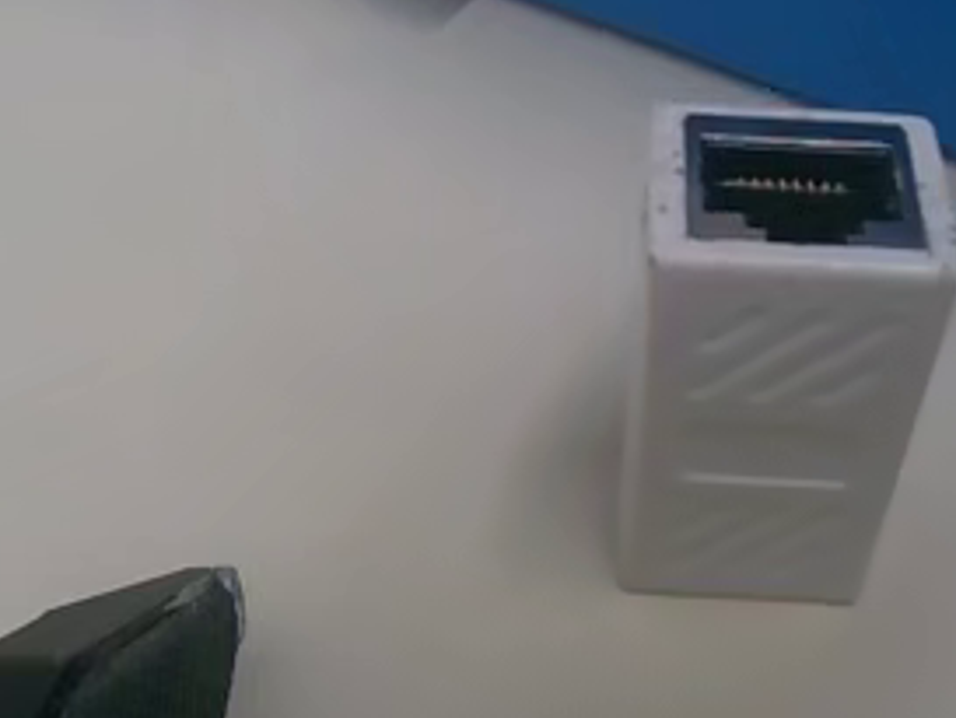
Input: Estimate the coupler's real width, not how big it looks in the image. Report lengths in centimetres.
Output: 2.0 cm
